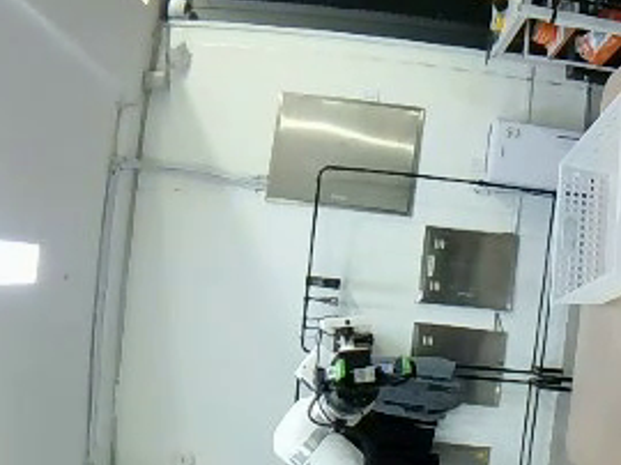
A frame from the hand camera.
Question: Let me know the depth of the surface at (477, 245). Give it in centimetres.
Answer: 423 cm.

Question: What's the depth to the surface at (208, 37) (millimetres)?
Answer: 4493 mm.

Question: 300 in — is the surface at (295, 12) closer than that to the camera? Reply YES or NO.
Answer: YES.

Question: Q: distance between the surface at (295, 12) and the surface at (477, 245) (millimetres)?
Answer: 1586 mm.

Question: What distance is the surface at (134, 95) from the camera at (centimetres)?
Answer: 428 cm.

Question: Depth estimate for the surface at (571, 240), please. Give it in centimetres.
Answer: 111 cm.

